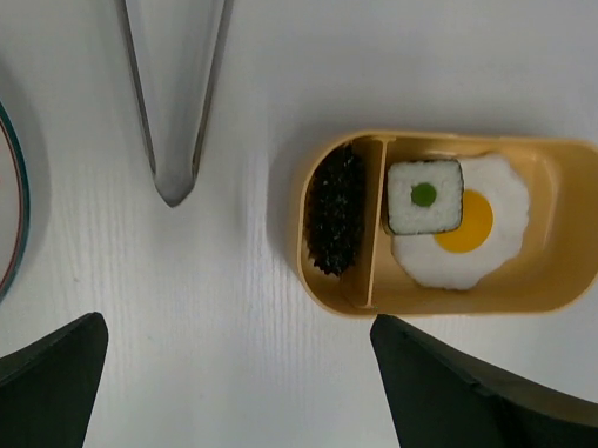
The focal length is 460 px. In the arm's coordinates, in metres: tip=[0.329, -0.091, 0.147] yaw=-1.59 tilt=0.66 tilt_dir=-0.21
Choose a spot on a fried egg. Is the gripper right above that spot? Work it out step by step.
Fried egg: at (454, 259)
Spot straight below the gripper: (213, 250)
Error right in the picture ≈ 0.151 m
Error up in the picture ≈ -0.005 m
Picture right, in the arm's axes = (cos(yaw), sin(yaw)) = (cos(-1.59), sin(-1.59)) = (-0.019, -1.000)
Picture up, in the arm's axes = (-sin(yaw), cos(yaw)) = (1.000, -0.019)
Move = error right · picture right + error up · picture up = 0.151 · (-0.019, -1.000) + (-0.005) · (1.000, -0.019) = (-0.008, -0.151) m
Goal = tip + move = (0.329, -0.091) + (-0.008, -0.151) = (0.321, -0.242) m
Length of the move = √((-0.008)² + (-0.151)²) = 0.151 m
Lined up (within 0.02 m)? 0.151 ≥ 0.02, so no
